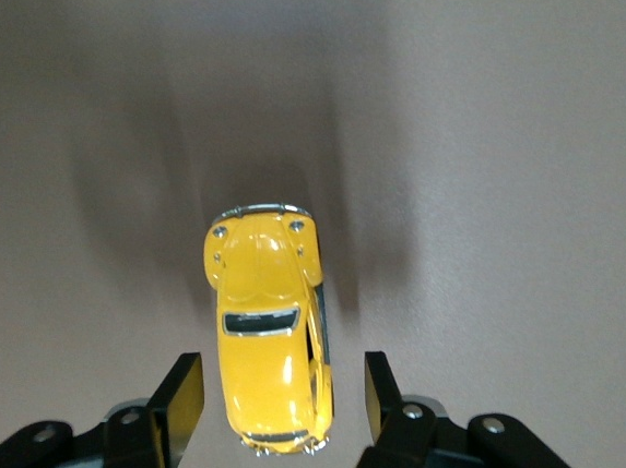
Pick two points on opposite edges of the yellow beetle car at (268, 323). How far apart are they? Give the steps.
Real size ≈ 10.5 cm
Endpoints: (256, 204), (281, 453)
Size in pixels = sqrt((281 - 256)^2 + (453 - 204)^2) = 250 px
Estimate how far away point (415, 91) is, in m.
0.171
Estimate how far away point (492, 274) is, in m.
0.181
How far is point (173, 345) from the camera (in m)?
0.196
